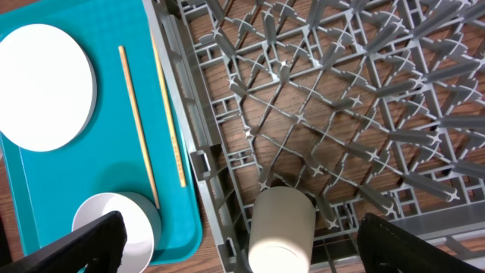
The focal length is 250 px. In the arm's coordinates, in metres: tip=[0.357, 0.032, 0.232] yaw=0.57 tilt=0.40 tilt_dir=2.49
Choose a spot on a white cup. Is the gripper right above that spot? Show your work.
White cup: pixel (283, 211)
Spot straight below the gripper: (266, 152)
Error right in the image ≈ 0.021 m
Error up in the image ≈ -0.049 m
Image right, in the arm's axes = (cos(yaw), sin(yaw)) = (cos(0.57), sin(0.57)) = (0.842, 0.540)
Image up, in the arm's axes = (-sin(yaw), cos(yaw)) = (-0.540, 0.842)
Move = error right × image right + error up × image up = 0.021 × (0.842, 0.540) + (-0.049) × (-0.540, 0.842) = (0.044, -0.030) m
Target = tip + move = (0.357, 0.032) + (0.044, -0.030) = (0.401, 0.002) m
Distance to move = √(0.044² + (-0.030)²) = 0.053 m
Lined up (within 0.02 m)? 0.053 ≥ 0.02, so no
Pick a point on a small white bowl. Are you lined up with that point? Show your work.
Small white bowl: pixel (126, 200)
Spot straight below the gripper: (266, 152)
Error right in the image ≈ -0.202 m
Error up in the image ≈ -0.076 m
Image right, in the arm's axes = (cos(yaw), sin(yaw)) = (cos(0.57), sin(0.57)) = (0.842, 0.540)
Image up, in the arm's axes = (-sin(yaw), cos(yaw)) = (-0.540, 0.842)
Move = error right × image right + error up × image up = -0.202 × (0.842, 0.540) + (-0.076) × (-0.540, 0.842) = (-0.129, -0.173) m
Target = tip + move = (0.357, 0.032) + (-0.129, -0.173) = (0.228, -0.141) m
Distance to move = √((-0.129)² + (-0.173)²) = 0.216 m
Lined up (within 0.02 m)? 0.216 ≥ 0.02, so no
